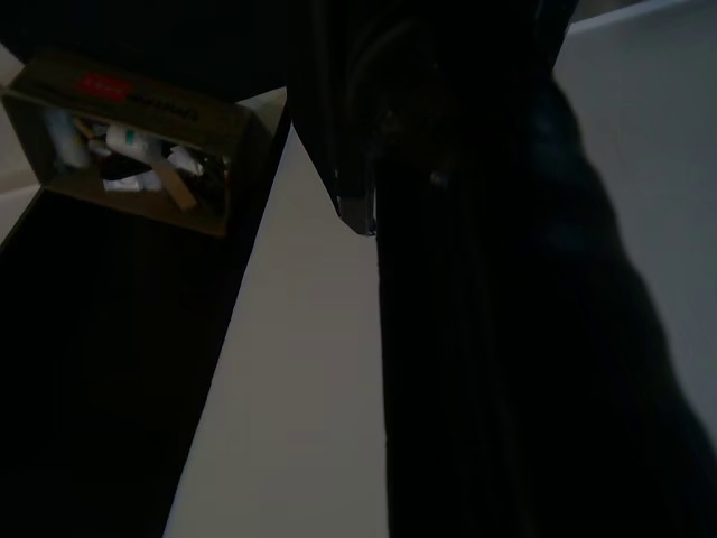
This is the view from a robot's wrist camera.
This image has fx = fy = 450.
Checking: how far is the spot at pixel (232, 381) from my camera right now?
Answer: About 55.8 cm from the camera.
Quick one: depth of the spot at pixel (225, 211)?
Answer: 104.9 cm or so.
Find the distance between the spot at pixel (103, 122) and the camera.
Answer: Around 91.8 cm.
Could you estimate how far the spot at pixel (700, 277) is from the camera?
Answer: Approximately 40.9 cm.
